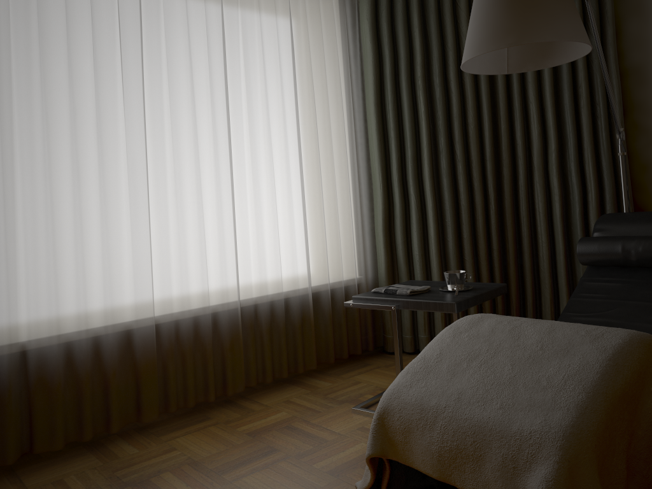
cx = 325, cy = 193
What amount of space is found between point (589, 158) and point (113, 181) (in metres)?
2.65

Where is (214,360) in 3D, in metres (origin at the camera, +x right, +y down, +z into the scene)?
(-0.55, 0.81, 2.75)

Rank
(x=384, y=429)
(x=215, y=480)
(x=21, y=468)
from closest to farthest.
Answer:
(x=384, y=429)
(x=215, y=480)
(x=21, y=468)

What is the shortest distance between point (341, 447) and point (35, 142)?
1715 mm

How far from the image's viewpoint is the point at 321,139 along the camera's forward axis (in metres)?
3.30

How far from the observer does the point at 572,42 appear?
2.09 m

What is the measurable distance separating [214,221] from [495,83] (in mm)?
1898

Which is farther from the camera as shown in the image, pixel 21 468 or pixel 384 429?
pixel 21 468

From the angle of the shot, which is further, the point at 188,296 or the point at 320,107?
the point at 320,107

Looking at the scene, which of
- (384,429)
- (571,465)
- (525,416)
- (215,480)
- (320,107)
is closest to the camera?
(571,465)

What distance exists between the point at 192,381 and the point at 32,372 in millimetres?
698

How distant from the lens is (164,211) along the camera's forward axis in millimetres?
2609

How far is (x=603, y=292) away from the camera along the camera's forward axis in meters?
2.42

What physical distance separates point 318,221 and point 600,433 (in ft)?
6.74

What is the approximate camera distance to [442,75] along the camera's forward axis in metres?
3.41

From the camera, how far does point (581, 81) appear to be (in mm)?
3363

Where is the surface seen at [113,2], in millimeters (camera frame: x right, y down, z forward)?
(-955, -859, 2529)

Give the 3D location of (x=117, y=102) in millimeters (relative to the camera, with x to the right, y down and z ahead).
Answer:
(-935, -411, 2522)

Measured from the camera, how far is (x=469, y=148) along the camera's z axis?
3.41m

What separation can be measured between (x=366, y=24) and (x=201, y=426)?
2.41 m

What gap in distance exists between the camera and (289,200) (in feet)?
10.1

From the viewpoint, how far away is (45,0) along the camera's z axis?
2.35m

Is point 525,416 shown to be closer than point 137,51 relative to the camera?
Yes
